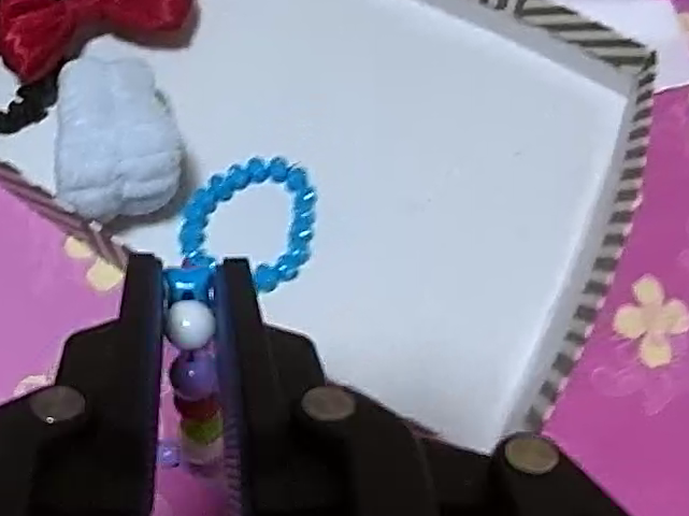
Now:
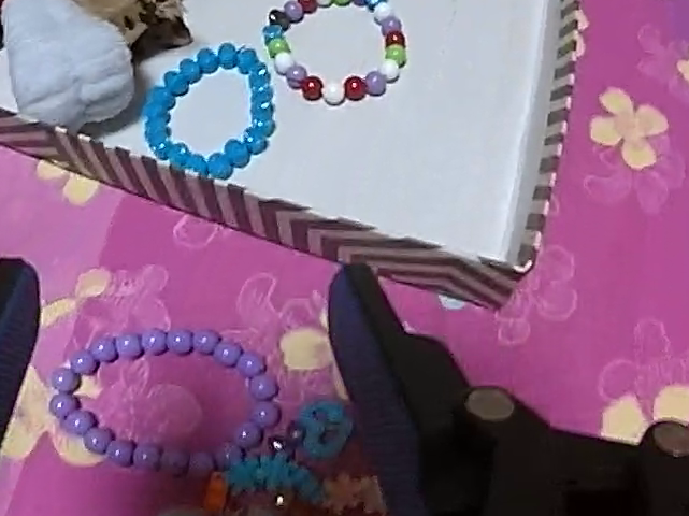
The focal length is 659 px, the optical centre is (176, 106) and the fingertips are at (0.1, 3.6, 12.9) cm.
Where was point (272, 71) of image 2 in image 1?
[319, 196]
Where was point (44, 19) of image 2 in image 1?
[102, 97]
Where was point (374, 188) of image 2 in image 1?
[392, 341]
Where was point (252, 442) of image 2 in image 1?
out of view
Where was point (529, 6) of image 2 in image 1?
[588, 173]
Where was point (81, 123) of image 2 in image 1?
[116, 216]
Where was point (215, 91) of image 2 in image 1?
[258, 205]
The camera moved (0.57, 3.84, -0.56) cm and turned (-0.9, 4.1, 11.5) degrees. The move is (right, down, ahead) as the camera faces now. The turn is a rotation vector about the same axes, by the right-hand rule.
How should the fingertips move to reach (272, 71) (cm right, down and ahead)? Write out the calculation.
Match in image 1: (319, 196)
Lens distortion: small
With the camera's turn undone = (319, 196) rotated by (0.9, -4.1, -11.5) degrees = (284, 159)
Parallax in y = 159 - 71 = 88 px
Pixels from centre = 159 - 106 = 53 px
Depth = (focal length × move down - pixels from centre × move ahead) / parallax = (659 × 3.84 - 53 × (-0.56)) / 88 = (2530.56 - (-29.68)) / 88 = 2560.24 / 88 = 29.1 cm
Right of the camera = (x - centre x) × depth / focal length = (272 - 176) × 29.1 / 659 = 4.2 cm
Down from the camera = (y - centre y) × depth / focal length = (71 - 106) × 29.1 / 659 = -1.5 cm
From the fingertips = (right, down, depth) - fingertips = (4.2, -1.5, 29.1) - (0.1, 3.6, 12.9) = (4.1, -5.1, 16.2) cm
If I closed now, would that point be between the fingertips? no
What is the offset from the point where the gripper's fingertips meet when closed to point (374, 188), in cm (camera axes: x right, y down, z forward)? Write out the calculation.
Match in image 1: (392, 341)
Lens distortion: too large to triangulate
Depth ≈ 24.5 cm
Right of the camera ≈ 7.6 cm
Down from the camera ≈ 3.2 cm
From the fingertips = (right, down, depth) - fingertips = (7.6, 3.2, 24.5) - (0.1, 3.6, 12.9) = (7.5, -0.4, 11.6) cm
If I closed now, would that point be between the fingertips? no
